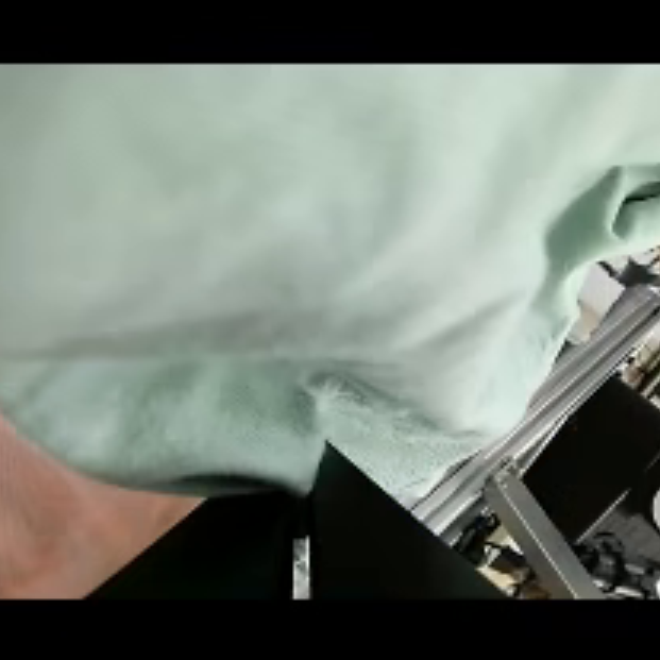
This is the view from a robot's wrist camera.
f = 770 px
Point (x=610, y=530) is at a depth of 26 in.
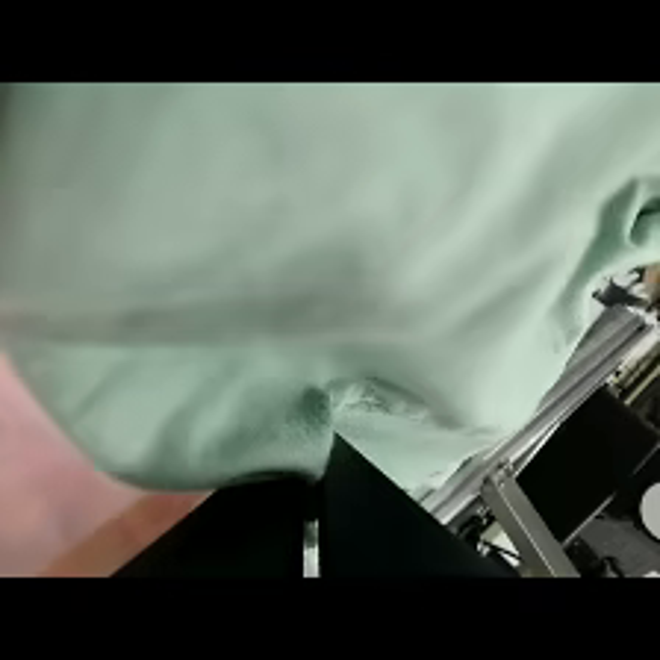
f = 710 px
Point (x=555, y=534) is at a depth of 26 in.
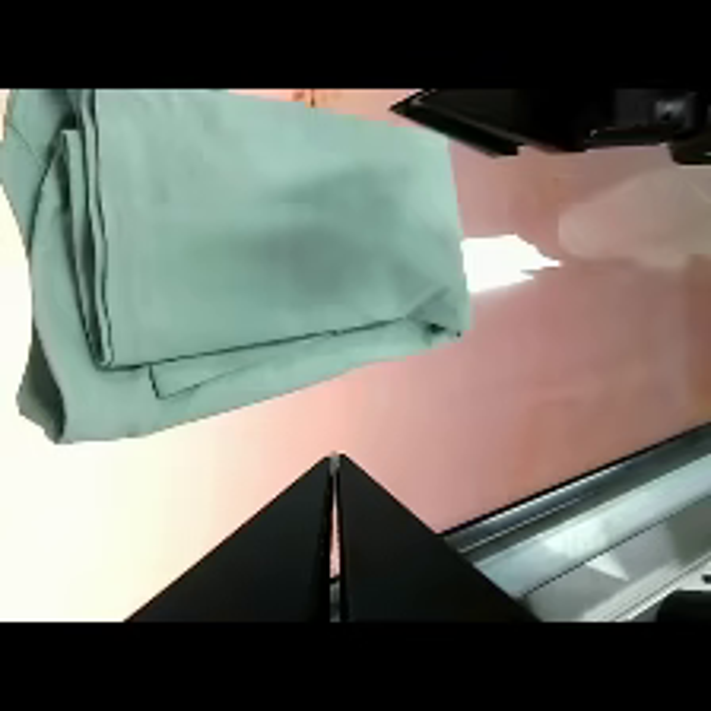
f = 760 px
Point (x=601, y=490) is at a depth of 29 in.
